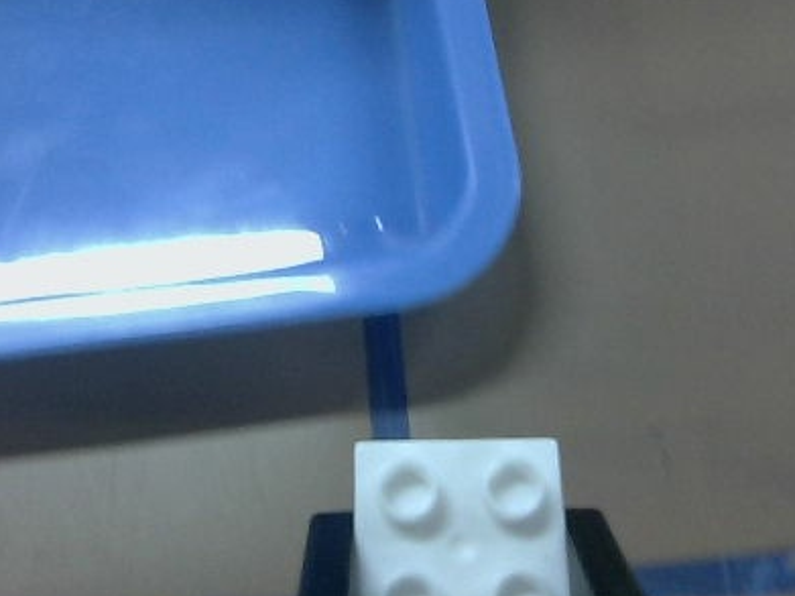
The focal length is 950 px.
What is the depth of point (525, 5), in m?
0.315
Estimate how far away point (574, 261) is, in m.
0.267
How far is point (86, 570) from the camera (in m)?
0.231
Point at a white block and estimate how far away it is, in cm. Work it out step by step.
Position in the image: (460, 535)
Endpoints: (356, 551), (566, 551)
Apparent span = 566 - 356 = 210 px
True span ~ 3.2 cm
Depth = focal length * true span / apparent span = 950 * 3.2 / 210 = 14.5 cm
